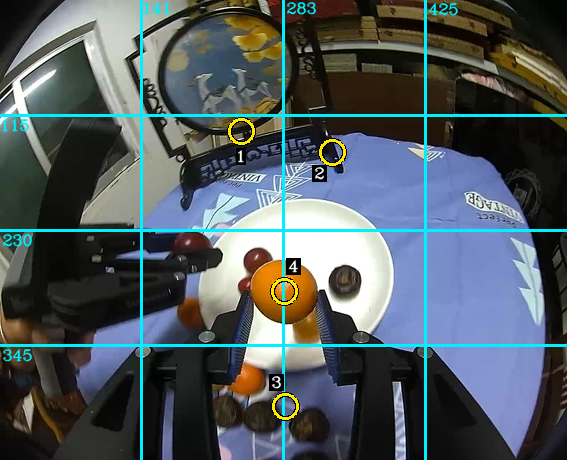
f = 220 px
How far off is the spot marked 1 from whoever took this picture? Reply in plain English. The distance from the camera to the spot marked 1 is 17.3 inches.
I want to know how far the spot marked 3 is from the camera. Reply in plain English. Relative to the camera, the spot marked 3 sits at a depth of 7.4 inches.
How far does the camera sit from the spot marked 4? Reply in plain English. Looking through the camera, the spot marked 4 is about 4.0 inches away.
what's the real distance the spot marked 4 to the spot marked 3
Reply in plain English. A string stretched from the spot marked 4 to the spot marked 3 would measure 7.0 inches.
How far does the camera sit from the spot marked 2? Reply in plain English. The camera sees the spot marked 2 at a depth of 17.6 inches.
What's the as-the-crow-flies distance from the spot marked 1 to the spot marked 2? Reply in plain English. In the real scene, the spot marked 1 and the spot marked 2 are separated by 8.2 inches, point to point.
